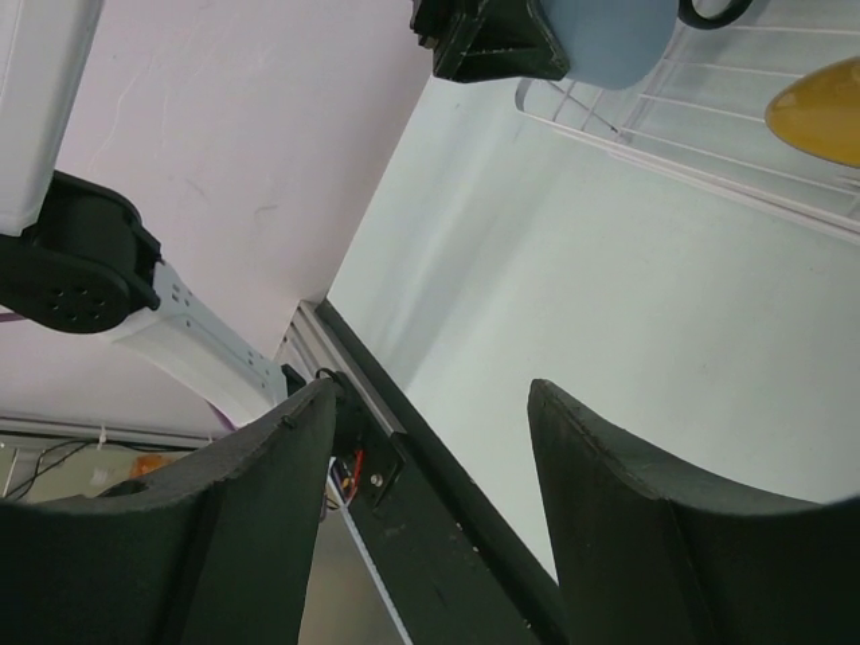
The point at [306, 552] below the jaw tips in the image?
Yep.
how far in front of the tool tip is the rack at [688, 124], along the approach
Around 298 mm to go.
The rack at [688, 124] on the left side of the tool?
Nope.
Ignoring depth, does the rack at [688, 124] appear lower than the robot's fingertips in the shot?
Nope.
